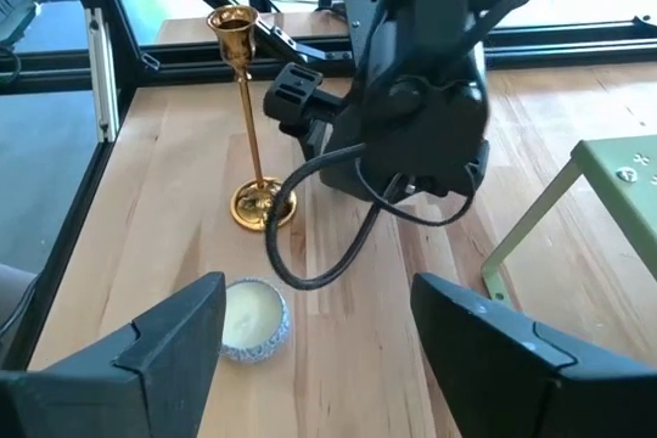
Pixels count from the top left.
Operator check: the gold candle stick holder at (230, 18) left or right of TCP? left
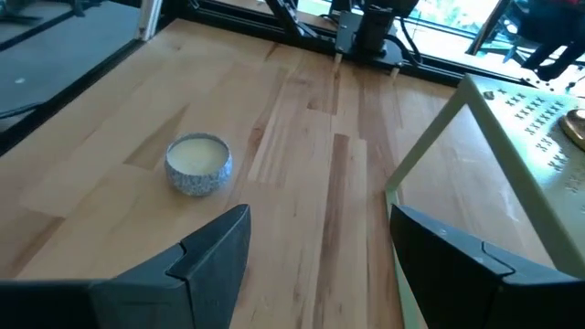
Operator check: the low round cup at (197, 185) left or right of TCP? left
